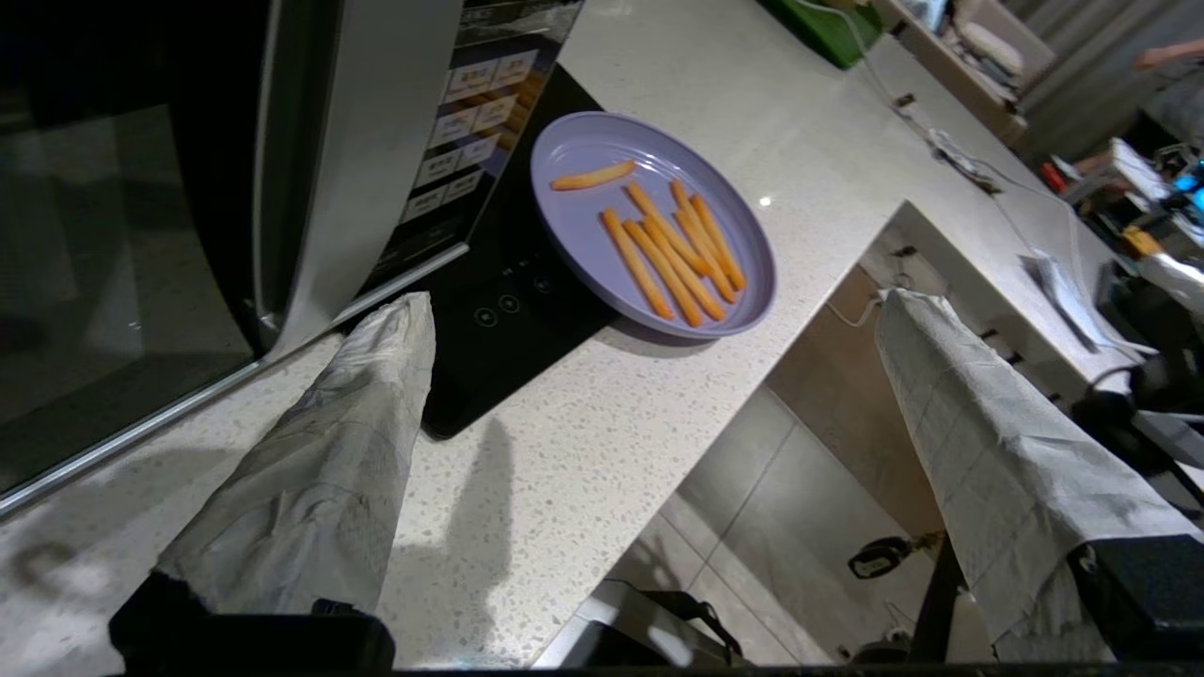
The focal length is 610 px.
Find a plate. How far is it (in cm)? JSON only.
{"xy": [587, 142], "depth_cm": 43.9}
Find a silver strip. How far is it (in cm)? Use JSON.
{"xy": [35, 490], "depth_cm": 20.3}
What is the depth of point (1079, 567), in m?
0.070
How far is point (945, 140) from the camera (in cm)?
86.4
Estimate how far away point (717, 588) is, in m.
1.226
